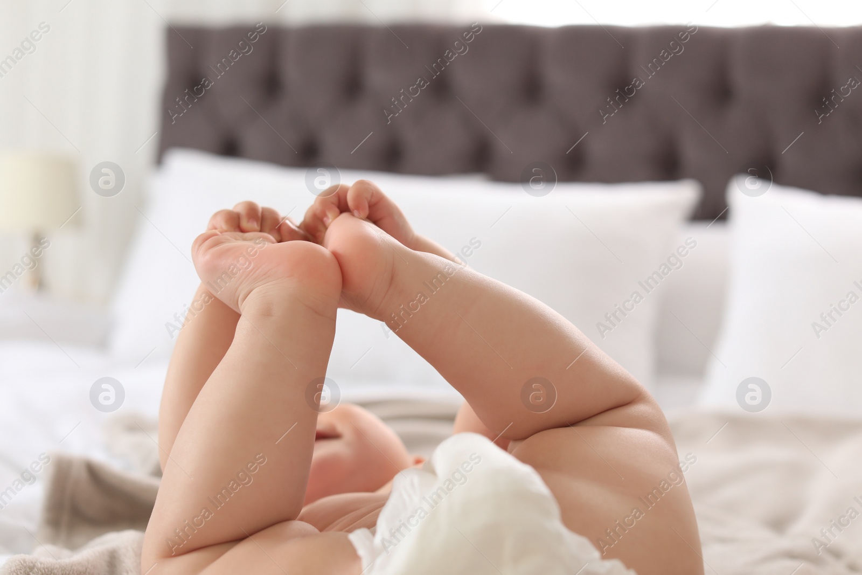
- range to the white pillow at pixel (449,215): 114 centimeters
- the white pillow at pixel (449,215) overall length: 66 centimeters
